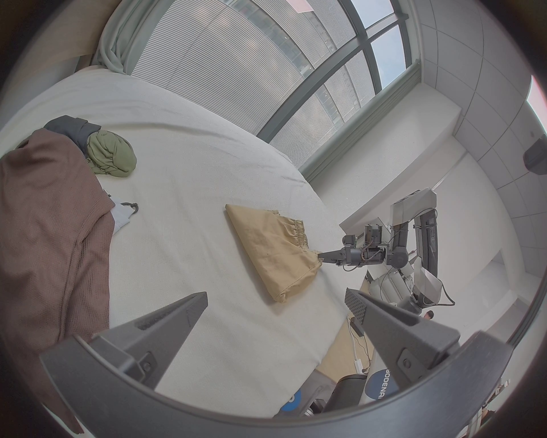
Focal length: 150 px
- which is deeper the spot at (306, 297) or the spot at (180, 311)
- It's the spot at (306, 297).
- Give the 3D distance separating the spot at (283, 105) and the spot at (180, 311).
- It's about 168.7 cm.
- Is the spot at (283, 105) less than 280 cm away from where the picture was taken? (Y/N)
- Y
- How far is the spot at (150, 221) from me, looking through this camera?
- Estimated at 21.1 cm.
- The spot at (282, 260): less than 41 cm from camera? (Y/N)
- Y
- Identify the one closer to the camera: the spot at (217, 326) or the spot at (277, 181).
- The spot at (217, 326).
